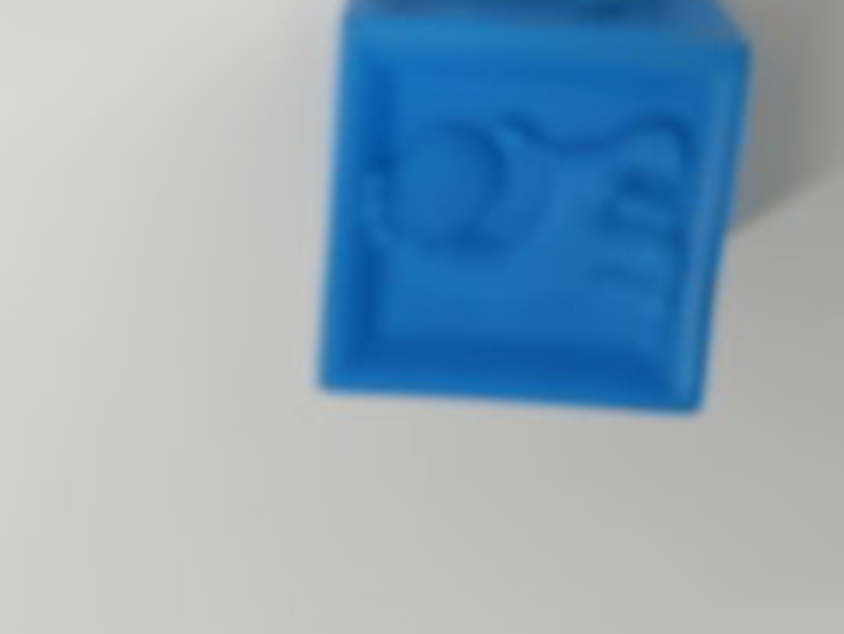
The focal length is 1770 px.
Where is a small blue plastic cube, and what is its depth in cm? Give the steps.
Pixel: (541, 110)
Edge pixels: (338, 166), (729, 194)
Size in the image = sqrt((729 - 338)^2 + (194 - 166)^2) = 392 px
Real size: about 5.2 cm
Depth = focal length * real size / size in the image = 1770 * 5.2 / 392 = 23.5 cm
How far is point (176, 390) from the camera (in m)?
0.298
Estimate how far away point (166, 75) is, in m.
0.281
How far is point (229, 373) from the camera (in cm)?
29.7
